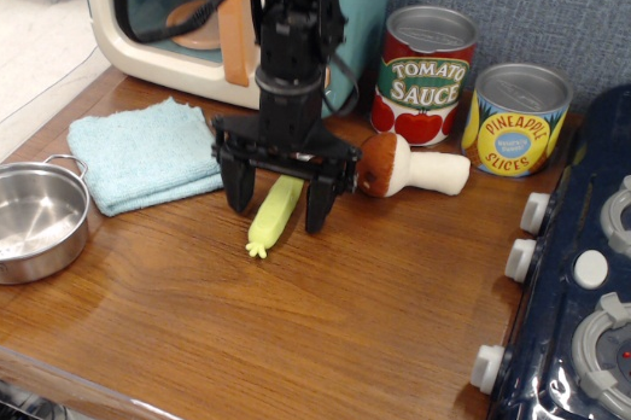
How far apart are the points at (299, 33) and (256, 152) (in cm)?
10.1
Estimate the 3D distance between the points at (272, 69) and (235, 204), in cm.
11.2
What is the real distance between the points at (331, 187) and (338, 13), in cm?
10.6
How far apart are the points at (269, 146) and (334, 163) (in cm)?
4.3
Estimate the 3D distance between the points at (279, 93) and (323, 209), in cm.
8.9
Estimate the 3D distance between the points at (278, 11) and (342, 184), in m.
0.115
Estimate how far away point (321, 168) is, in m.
0.475
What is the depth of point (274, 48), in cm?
41.6
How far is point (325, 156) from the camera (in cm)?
45.7
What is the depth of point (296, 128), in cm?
44.7
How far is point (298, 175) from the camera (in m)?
0.480
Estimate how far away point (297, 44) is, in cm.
40.6
